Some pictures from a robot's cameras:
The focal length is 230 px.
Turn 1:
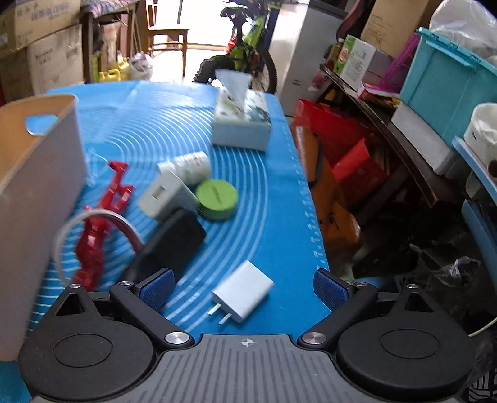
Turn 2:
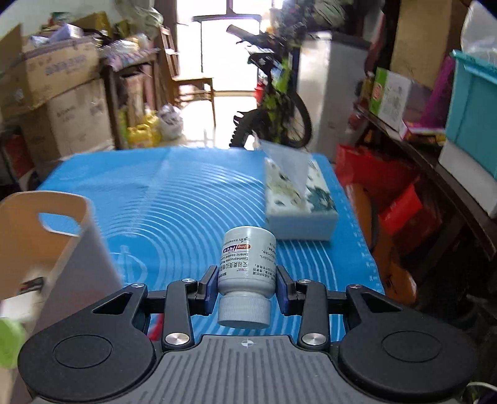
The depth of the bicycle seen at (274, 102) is 85.4 centimetres.
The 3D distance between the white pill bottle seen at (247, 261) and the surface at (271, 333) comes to 13.4 centimetres.
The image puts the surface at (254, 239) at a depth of 13.0 centimetres.
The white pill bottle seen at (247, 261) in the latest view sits 12.0 centimetres from the camera.
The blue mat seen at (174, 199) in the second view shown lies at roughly 37.3 centimetres from the camera.
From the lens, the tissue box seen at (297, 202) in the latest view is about 28.6 centimetres away.
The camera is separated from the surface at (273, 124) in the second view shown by 80.6 centimetres.
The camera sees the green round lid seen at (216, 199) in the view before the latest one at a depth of 26.3 centimetres.
